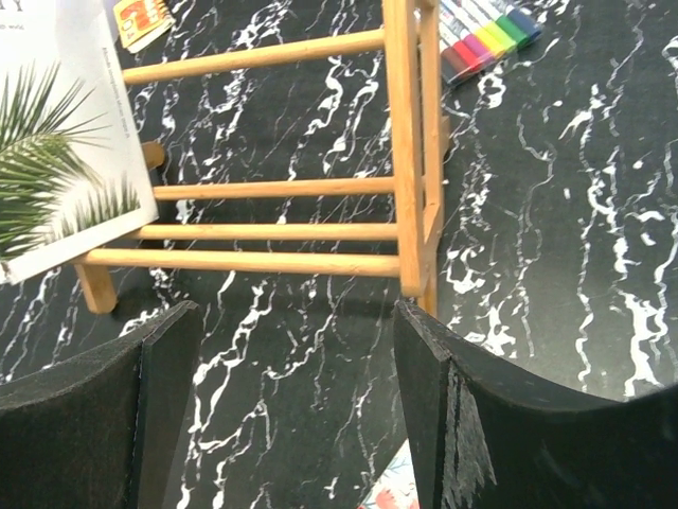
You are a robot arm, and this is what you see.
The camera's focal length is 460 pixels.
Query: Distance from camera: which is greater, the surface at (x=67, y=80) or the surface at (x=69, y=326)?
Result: The surface at (x=69, y=326).
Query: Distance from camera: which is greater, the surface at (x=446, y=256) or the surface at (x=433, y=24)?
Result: The surface at (x=446, y=256).
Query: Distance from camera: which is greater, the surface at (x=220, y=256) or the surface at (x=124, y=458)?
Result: The surface at (x=220, y=256).
